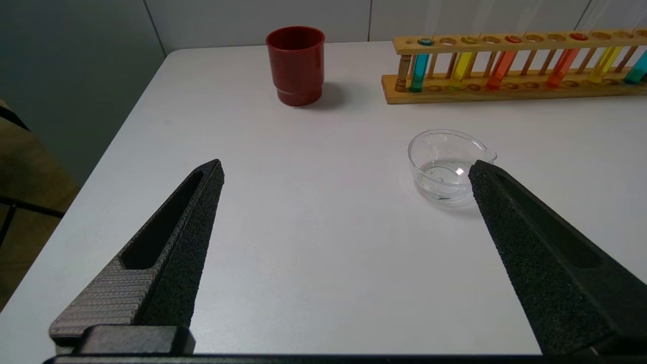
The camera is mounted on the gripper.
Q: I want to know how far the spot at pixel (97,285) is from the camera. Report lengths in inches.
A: 2.8
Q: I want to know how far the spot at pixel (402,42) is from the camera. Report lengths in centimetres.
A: 43.3
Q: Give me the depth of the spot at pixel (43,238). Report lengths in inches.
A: 51.3
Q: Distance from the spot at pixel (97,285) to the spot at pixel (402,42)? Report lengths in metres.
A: 0.446
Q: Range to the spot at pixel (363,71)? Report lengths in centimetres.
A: 55.1
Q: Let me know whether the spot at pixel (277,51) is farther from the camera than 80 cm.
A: no
